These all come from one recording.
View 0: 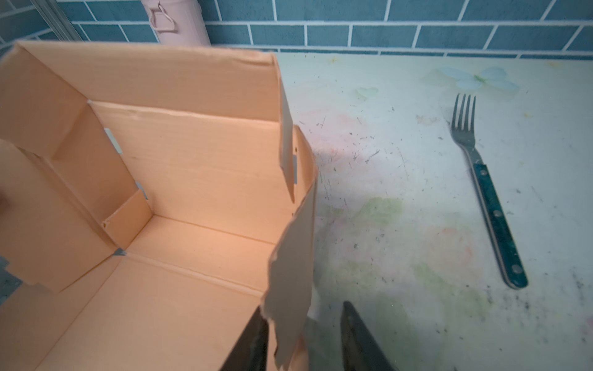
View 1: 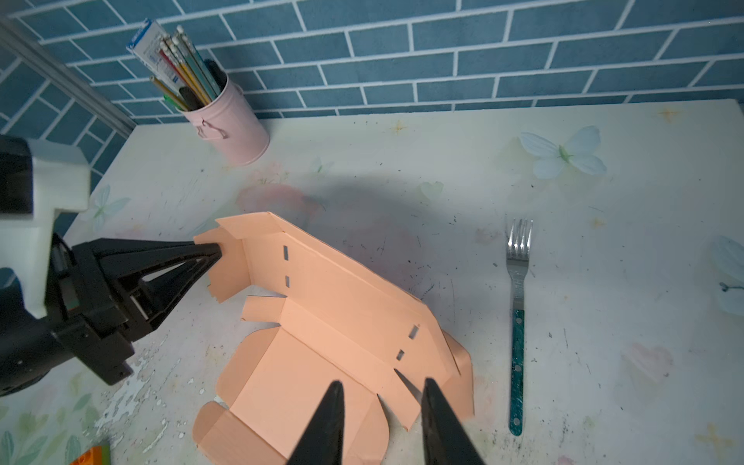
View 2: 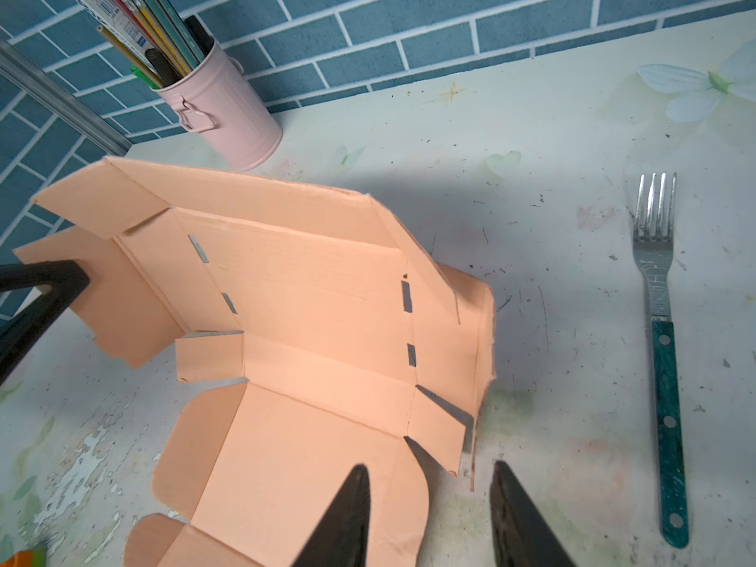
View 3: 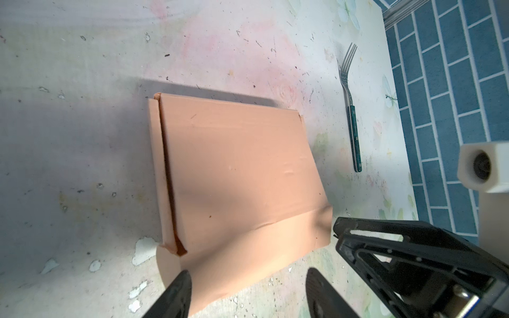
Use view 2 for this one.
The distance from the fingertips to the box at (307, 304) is 14 centimeters.
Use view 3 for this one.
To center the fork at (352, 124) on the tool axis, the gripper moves 20 centimeters to the right and 2 centimeters up.
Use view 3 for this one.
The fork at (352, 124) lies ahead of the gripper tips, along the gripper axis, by 27 centimeters.
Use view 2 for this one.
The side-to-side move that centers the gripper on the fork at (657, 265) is 17 centimeters to the right.
